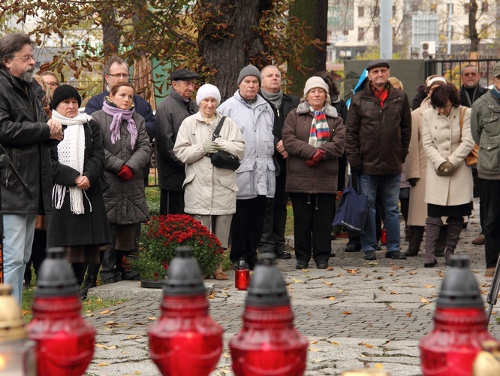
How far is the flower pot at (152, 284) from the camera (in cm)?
1299.9
